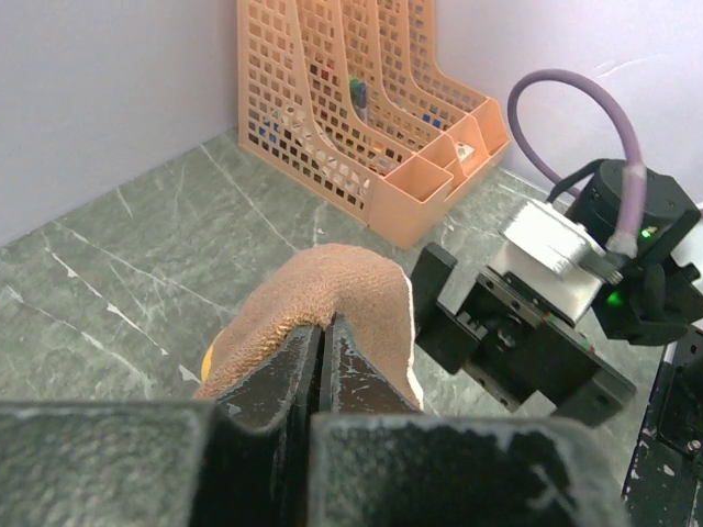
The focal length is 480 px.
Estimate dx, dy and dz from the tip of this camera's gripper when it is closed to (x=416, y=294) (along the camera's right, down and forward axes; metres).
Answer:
(0.050, 0.002, 0.157)

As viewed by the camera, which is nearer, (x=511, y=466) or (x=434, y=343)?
(x=511, y=466)

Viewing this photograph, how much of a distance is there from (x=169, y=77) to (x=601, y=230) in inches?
22.56

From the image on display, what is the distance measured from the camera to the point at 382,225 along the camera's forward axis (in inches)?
25.75

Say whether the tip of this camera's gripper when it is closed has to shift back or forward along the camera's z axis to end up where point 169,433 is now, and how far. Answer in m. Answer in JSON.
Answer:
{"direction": "back", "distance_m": 0.116}

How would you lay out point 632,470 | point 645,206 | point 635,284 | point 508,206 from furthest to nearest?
point 508,206 → point 632,470 → point 635,284 → point 645,206

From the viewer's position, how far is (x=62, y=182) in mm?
579

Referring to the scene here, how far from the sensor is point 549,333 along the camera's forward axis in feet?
0.904

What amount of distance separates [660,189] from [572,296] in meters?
0.106

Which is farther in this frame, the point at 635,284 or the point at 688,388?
the point at 688,388

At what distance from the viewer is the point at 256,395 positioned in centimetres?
8.3

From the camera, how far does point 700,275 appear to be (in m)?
0.330

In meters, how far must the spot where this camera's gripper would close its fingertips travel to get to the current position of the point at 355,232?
0.515

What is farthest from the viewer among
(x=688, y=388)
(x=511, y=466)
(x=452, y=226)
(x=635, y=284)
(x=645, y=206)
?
(x=452, y=226)

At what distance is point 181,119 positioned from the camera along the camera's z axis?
2.253 feet

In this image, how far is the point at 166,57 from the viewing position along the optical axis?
616 millimetres

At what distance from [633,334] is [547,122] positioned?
0.524 metres

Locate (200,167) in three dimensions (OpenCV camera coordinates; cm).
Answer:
(-22.3, -14.2, 69.7)

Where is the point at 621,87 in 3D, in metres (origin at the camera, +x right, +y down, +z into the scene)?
(0.393, -0.257, 0.691)

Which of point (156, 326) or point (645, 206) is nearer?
point (645, 206)

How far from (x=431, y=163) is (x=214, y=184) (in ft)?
1.006

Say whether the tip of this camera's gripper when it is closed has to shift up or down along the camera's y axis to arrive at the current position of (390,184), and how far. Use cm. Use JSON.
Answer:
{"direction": "up", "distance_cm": 11.8}

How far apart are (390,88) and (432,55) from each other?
0.315ft

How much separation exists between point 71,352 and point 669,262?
54.1cm

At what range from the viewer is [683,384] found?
0.557 meters

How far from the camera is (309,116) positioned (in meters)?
0.628

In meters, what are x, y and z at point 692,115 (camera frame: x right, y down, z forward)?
(0.476, -0.206, 0.660)
